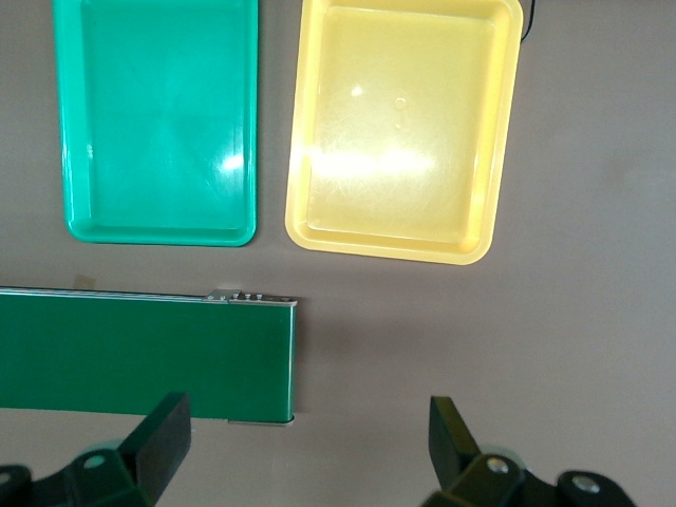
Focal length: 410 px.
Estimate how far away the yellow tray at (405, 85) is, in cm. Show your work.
Physical span ≈ 26.4 cm
Edges: (293, 116), (506, 133)
Span in pixels = sqrt((506 - 293)^2 + (133 - 116)^2) = 214 px
Depth = focal length * physical span / span in pixels = 410 * 26.4 / 214 = 50.6 cm
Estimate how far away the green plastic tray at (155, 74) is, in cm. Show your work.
Physical span ≈ 24.9 cm
Edges: (60, 123), (255, 123)
Span in pixels = 255 - 60 = 195 px
Depth = focal length * physical span / span in pixels = 410 * 24.9 / 195 = 52.4 cm
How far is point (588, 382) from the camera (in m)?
0.569
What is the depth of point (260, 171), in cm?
54.2
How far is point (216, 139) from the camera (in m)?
0.538
